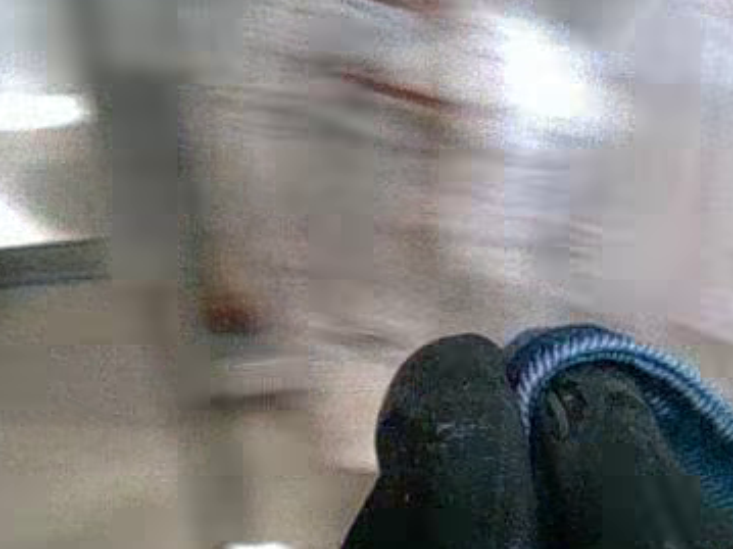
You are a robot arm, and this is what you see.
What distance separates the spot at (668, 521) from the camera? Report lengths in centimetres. 6.2cm
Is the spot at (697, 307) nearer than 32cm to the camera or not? No
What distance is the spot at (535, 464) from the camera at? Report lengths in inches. 2.9in
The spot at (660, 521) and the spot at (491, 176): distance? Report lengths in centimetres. 42.6cm
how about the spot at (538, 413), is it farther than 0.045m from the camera Yes
